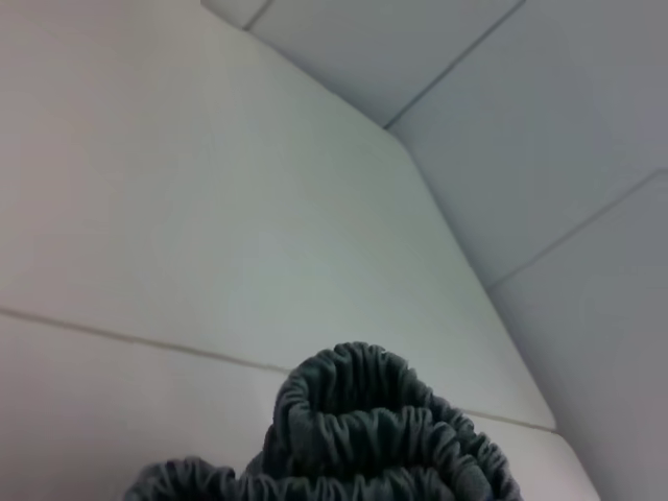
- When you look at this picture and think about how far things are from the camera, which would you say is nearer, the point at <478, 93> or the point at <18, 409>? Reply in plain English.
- Weighing the point at <478, 93> against the point at <18, 409> for camera distance, the nearer is the point at <18, 409>.
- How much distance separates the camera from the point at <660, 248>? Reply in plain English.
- Measured from the camera, the point at <660, 248> is 32.4 inches away.
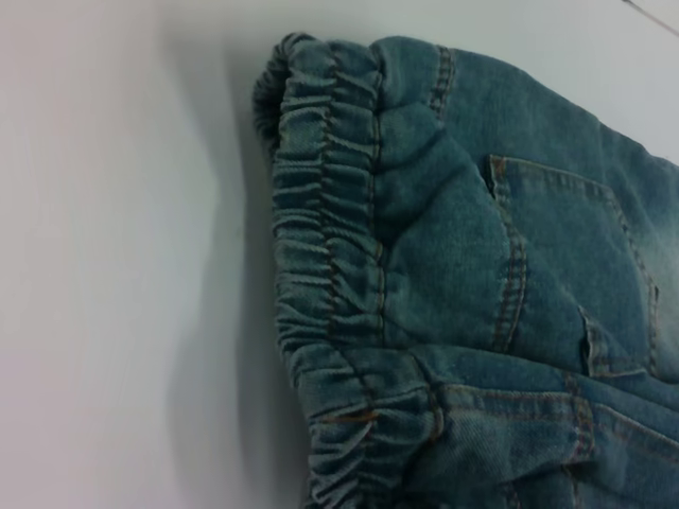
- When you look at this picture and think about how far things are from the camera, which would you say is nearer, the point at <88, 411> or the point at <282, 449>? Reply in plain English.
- Weighing the point at <88, 411> against the point at <282, 449> for camera distance, the nearer is the point at <88, 411>.
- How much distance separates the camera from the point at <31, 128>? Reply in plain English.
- Measured from the camera, the point at <31, 128> is 7.1 inches away.
